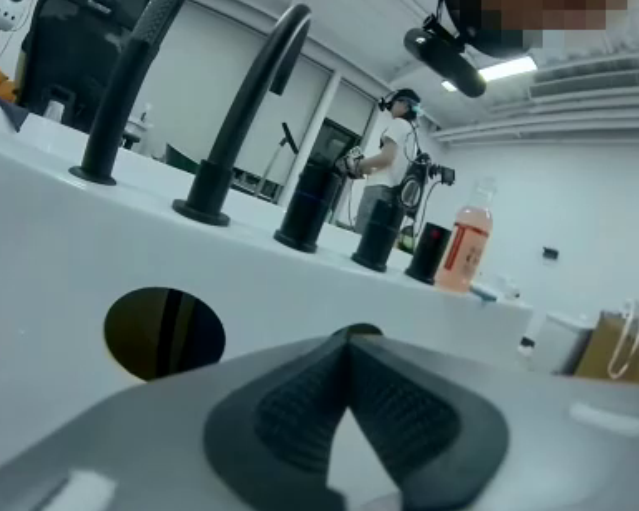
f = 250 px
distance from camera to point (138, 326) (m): 0.20
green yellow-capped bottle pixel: green yellow-capped bottle not found
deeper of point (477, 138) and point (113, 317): point (477, 138)
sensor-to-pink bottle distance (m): 0.36
